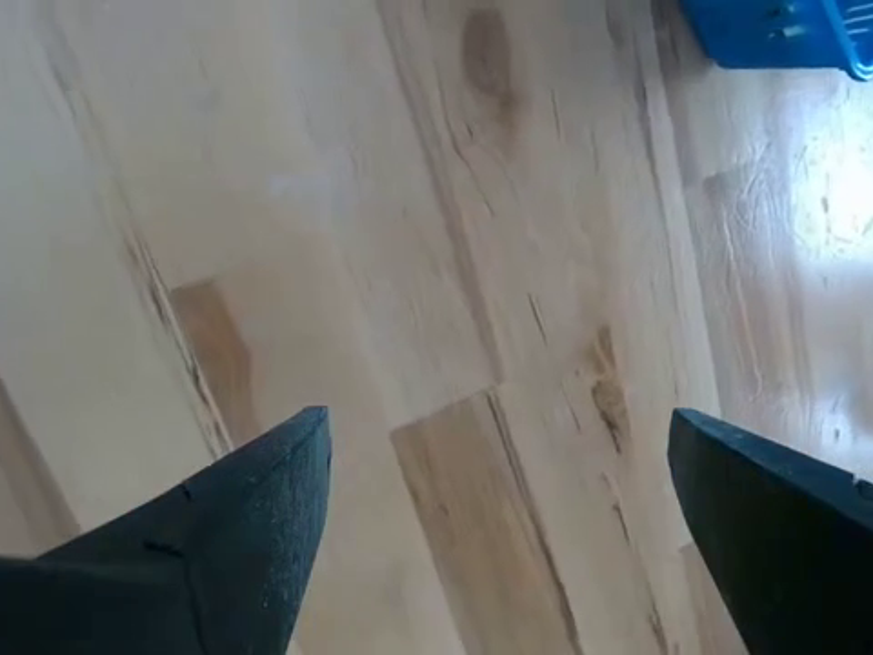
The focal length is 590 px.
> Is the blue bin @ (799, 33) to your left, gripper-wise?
No
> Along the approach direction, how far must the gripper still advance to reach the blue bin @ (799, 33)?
Moving straight along its axis, the tool tip reaches the level of the blue bin @ (799, 33) after 0.097 m.
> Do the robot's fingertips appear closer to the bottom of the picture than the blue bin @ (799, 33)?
Yes.
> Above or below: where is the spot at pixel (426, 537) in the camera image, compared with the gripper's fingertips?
The spot at pixel (426, 537) appears below the gripper's fingertips in the camera image.
